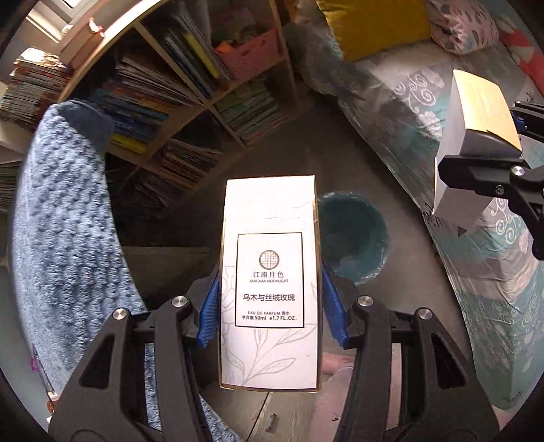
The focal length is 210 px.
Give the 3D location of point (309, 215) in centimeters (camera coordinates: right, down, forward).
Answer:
(1.8, 0.1, 9.9)

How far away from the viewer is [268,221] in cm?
10.0

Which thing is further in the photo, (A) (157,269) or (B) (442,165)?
(A) (157,269)

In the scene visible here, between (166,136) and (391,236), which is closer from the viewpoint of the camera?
(166,136)

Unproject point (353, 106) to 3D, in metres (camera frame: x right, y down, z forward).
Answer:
(0.263, -0.344, 0.583)

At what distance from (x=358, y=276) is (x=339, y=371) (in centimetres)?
27.5

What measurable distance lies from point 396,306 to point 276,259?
83.8cm

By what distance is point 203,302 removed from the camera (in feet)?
0.252

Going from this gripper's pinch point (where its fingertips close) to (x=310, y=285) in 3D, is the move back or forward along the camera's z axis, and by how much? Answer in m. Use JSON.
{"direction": "back", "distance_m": 0.044}

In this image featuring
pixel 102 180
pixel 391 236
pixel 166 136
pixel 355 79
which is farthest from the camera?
pixel 391 236

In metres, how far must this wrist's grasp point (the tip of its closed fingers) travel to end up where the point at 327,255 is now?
0.606

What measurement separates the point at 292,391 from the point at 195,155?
0.848 m

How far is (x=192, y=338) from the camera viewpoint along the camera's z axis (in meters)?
0.060

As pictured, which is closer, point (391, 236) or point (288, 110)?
point (391, 236)

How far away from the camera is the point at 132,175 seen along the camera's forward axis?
63.2 cm

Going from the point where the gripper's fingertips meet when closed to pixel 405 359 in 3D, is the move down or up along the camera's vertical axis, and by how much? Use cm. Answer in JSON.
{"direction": "down", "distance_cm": 2.1}

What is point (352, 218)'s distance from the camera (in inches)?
25.85

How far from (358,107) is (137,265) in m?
0.823

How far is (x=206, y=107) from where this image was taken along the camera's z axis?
55.4 centimetres

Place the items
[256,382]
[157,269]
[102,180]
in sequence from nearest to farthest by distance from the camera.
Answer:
[256,382] < [102,180] < [157,269]

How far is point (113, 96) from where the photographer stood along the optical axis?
0.373 meters

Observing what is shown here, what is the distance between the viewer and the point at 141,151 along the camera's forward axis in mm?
557

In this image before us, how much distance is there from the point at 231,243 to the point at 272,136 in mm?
879

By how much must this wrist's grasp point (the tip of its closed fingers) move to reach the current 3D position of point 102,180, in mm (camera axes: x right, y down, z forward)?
(-329, -97, 173)

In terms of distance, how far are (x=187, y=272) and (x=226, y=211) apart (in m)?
0.897

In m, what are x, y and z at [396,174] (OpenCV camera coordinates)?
(0.421, -0.129, 0.615)

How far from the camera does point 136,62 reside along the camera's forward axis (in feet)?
0.994
